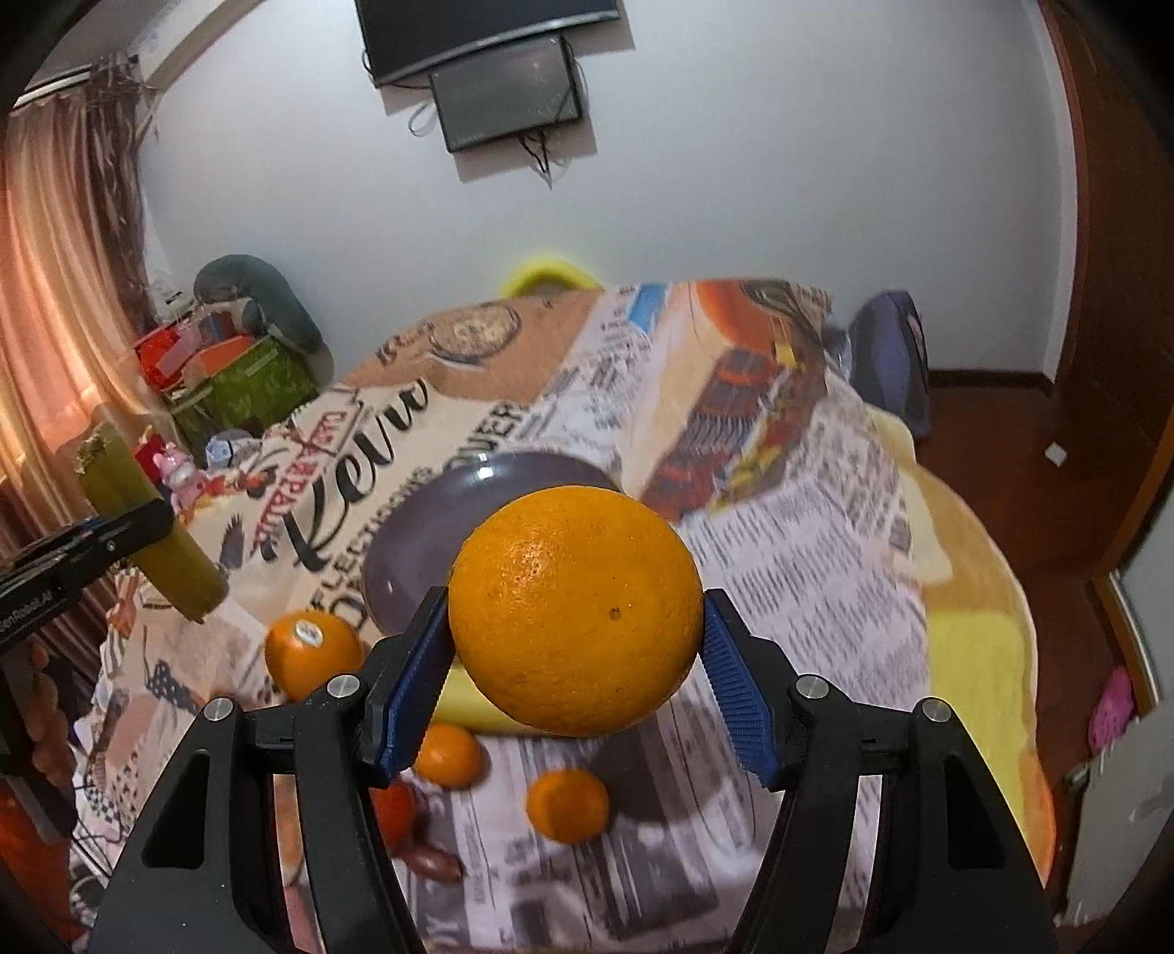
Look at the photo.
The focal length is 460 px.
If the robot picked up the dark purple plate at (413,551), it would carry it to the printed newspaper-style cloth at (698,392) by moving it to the right in the frame.
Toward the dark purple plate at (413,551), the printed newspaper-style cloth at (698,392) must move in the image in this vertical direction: down.
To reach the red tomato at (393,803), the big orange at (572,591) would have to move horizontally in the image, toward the left.
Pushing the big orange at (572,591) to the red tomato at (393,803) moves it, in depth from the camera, farther
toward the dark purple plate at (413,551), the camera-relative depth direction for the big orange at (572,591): farther
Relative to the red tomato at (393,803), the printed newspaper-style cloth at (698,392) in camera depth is farther.
